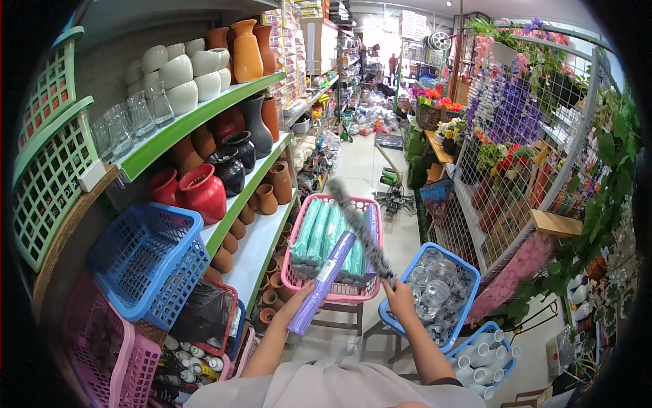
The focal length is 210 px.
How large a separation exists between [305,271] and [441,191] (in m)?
1.174

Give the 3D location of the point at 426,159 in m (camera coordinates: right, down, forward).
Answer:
(1.203, -0.533, 2.388)

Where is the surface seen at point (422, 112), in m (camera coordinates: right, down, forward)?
(0.948, -0.923, 1.857)

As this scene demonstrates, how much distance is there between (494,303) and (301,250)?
87.9 centimetres

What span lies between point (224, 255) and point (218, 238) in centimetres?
32.1

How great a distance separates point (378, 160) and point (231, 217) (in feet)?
8.032

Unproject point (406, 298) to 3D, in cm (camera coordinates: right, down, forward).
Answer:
(19.4, 24.5, 46.8)

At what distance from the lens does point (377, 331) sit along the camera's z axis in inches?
41.56

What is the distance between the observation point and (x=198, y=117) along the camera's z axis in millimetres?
413

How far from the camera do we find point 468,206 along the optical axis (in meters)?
1.121

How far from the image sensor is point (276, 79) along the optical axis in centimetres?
78.0

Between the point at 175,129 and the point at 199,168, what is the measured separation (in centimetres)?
23.2

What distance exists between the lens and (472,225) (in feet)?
3.285

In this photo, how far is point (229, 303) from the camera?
0.637 metres

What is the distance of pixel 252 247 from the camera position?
1.014m

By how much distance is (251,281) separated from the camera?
857 millimetres

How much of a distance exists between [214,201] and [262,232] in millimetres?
573

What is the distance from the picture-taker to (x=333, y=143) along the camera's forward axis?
7.601 feet
